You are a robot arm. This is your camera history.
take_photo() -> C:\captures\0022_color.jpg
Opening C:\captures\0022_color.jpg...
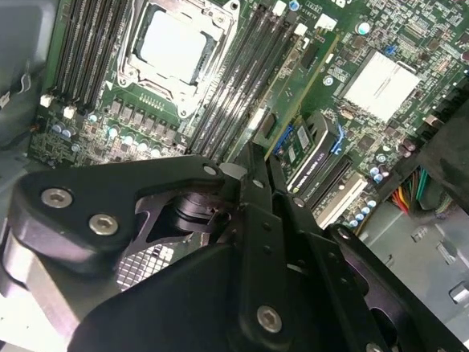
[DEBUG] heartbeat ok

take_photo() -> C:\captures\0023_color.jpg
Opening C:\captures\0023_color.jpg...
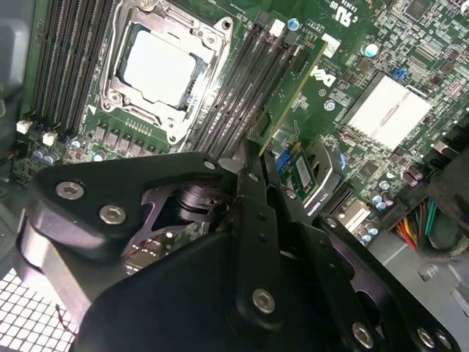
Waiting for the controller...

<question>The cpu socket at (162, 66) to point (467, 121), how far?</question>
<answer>Best guess: 226 mm.</answer>
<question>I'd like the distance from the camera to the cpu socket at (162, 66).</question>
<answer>I'd estimate 202 mm.</answer>
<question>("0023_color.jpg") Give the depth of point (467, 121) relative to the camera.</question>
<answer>Looks like 212 mm.</answer>
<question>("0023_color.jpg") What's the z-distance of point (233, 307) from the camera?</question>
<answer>About 61 mm from the camera.</answer>
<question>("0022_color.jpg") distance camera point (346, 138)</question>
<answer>It's about 283 mm away.</answer>
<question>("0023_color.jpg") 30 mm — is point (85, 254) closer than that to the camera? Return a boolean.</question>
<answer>false</answer>
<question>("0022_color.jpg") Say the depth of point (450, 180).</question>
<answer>That's 219 mm.</answer>
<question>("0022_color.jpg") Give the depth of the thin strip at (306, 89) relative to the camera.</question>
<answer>Estimated at 264 mm.</answer>
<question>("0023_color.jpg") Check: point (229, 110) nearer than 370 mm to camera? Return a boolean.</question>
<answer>true</answer>
